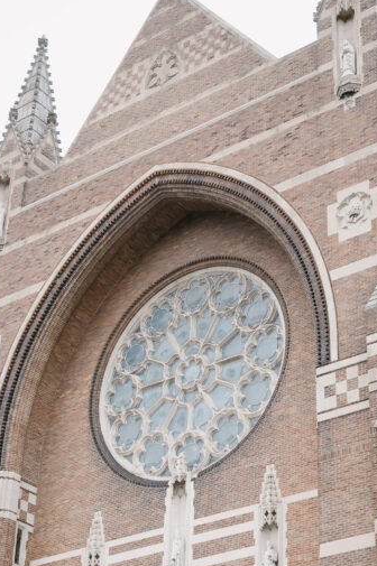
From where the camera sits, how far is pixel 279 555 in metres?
19.0

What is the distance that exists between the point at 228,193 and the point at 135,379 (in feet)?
14.1

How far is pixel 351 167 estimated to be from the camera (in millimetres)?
21174

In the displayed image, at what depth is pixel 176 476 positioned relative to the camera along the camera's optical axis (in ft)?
69.9

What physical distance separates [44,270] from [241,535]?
8438 mm

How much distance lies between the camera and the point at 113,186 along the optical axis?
83.9 ft

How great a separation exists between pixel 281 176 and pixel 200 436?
5.17 meters

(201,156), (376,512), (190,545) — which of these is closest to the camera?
(376,512)

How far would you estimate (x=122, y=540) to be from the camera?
21651 mm

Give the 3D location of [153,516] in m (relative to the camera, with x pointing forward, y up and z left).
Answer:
(21.44, -4.34, 0.67)

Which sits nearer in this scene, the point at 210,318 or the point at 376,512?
the point at 376,512

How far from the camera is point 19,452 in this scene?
78.7ft

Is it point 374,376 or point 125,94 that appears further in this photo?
point 125,94

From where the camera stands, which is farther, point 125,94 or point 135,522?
point 125,94

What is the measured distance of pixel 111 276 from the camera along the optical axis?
84.2ft

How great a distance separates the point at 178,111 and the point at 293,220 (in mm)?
5190

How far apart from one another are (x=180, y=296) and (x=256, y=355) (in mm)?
2962

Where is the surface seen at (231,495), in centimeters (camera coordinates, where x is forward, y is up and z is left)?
(2040, -378, -76)

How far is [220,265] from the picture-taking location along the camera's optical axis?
24.1 meters

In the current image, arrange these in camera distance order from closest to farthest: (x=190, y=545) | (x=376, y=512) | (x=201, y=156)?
(x=376, y=512) → (x=190, y=545) → (x=201, y=156)

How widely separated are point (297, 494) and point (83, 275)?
802cm

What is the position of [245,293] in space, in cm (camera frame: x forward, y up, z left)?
(2319, -20, -113)

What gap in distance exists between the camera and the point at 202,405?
22.4 m
